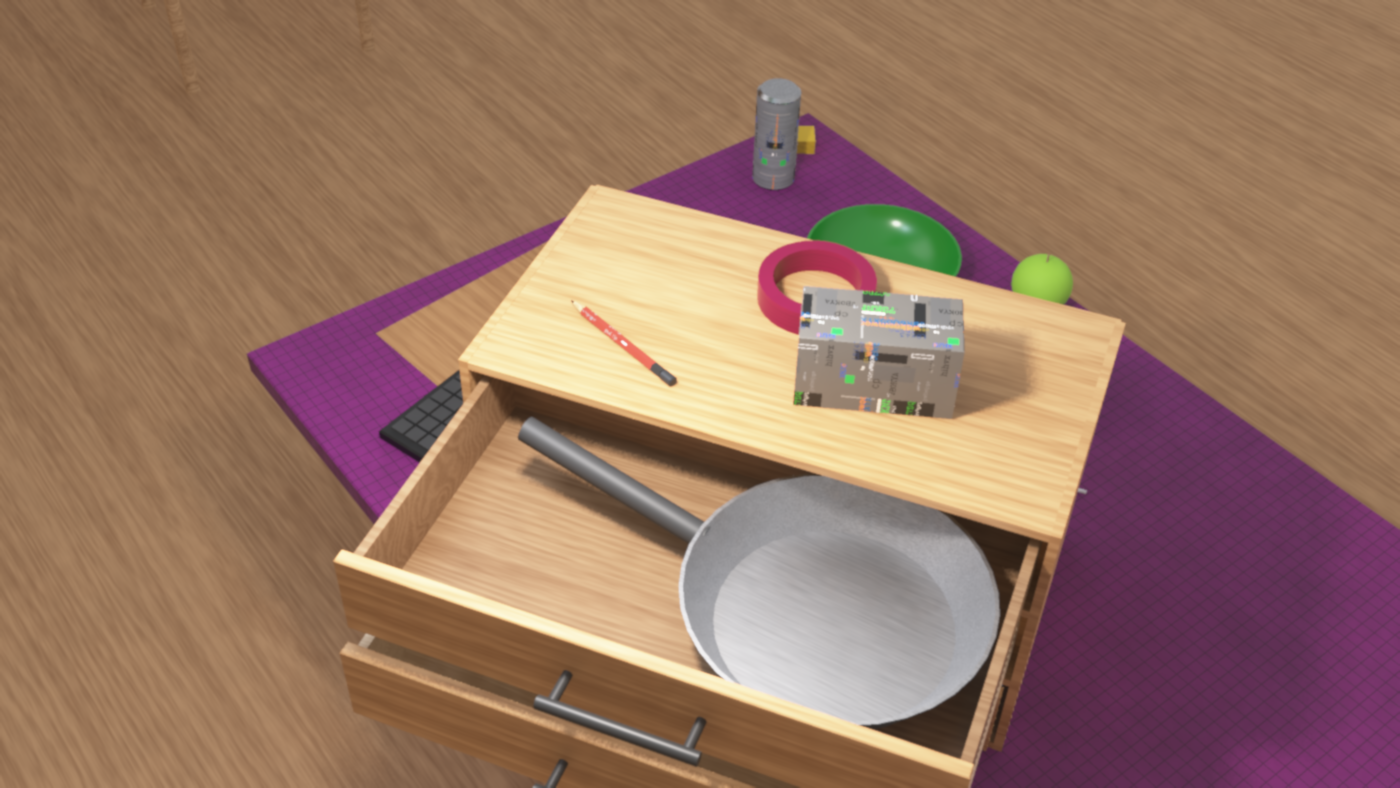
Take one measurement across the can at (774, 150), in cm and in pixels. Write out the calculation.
True size: about 13.9 cm
Edge pixels: (771, 190), (780, 79)
Apparent size = sqrt((780 - 771)^2 + (190 - 79)^2) = 111 px
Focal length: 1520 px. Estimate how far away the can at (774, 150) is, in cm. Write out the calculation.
Depth = focal length * true size / apparent size = 1520 * 13.9 / 111 = 190.3 cm
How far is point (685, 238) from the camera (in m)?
1.376
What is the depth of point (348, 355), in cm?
167.0
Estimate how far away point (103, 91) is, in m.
3.164
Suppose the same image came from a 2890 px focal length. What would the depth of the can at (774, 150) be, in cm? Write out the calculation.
Depth = focal length * true size / apparent size = 2890 * 13.9 / 111 = 361.9 cm
